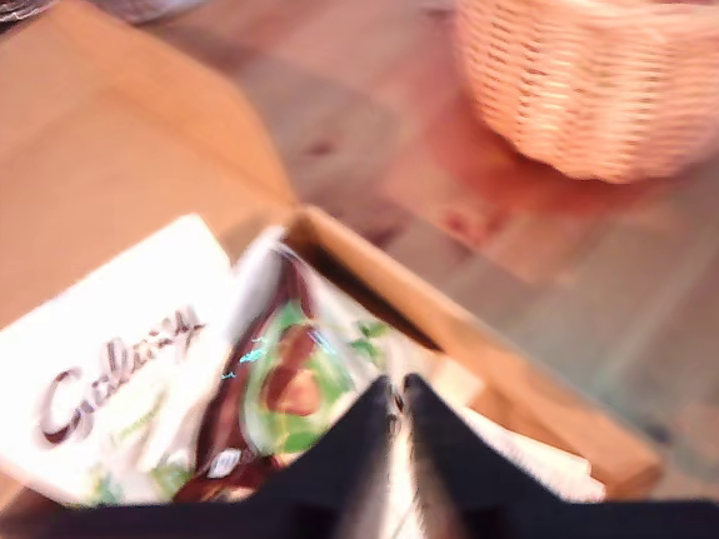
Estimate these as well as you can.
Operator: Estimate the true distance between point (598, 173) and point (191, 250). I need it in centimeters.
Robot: Just about 22.1 centimeters.
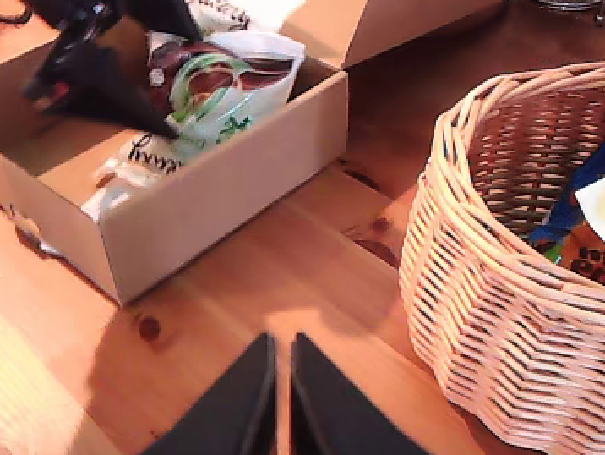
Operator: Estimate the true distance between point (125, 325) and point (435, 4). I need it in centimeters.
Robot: Just about 31.4 centimeters.
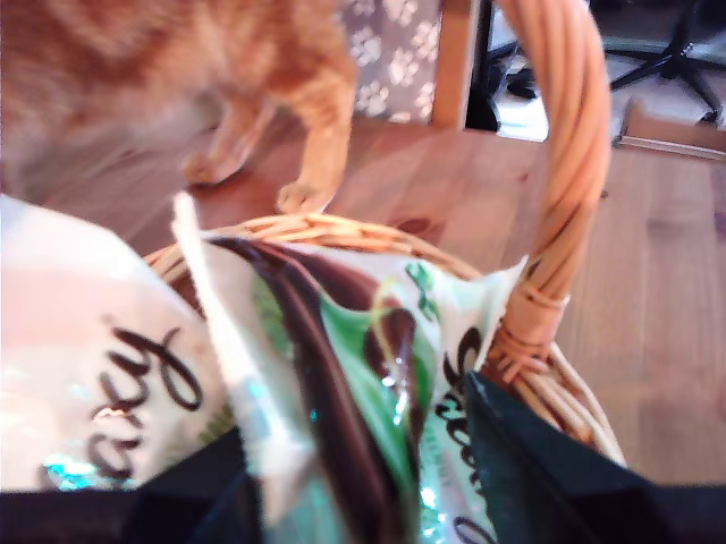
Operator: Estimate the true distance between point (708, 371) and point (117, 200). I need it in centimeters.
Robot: Just about 49.7 centimeters.
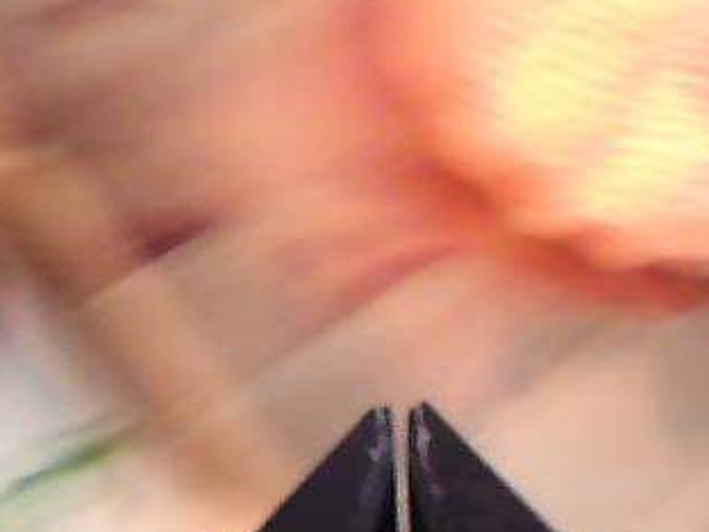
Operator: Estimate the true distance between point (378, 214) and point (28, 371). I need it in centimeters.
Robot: Just about 12.1 centimeters.
